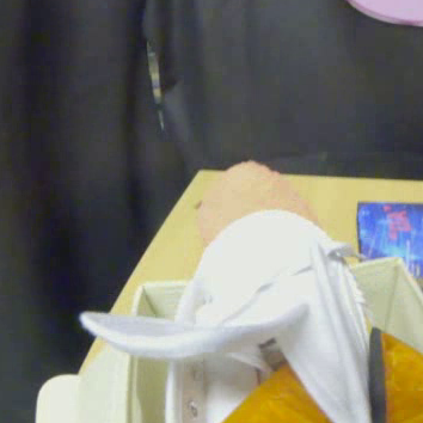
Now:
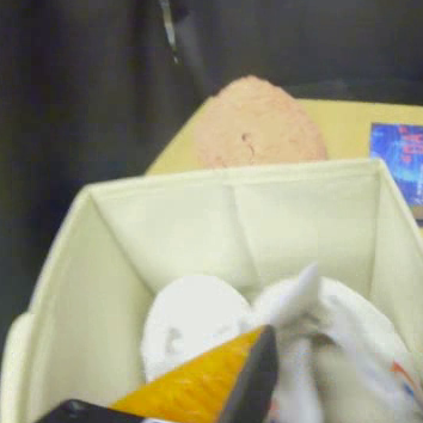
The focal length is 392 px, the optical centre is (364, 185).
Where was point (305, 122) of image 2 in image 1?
[302, 207]
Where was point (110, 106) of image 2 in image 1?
[104, 174]
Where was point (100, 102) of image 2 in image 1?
[95, 169]
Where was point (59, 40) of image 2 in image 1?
[55, 104]
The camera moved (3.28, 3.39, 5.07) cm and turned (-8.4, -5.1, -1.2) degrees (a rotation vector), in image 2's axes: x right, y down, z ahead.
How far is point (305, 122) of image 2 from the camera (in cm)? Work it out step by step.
Match in image 1: (302, 207)
Lens distortion: too large to triangulate
Depth ≈ 42.5 cm
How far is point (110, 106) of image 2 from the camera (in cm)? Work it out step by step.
Match in image 1: (104, 174)
Lens distortion: too large to triangulate
Depth ≈ 54.7 cm
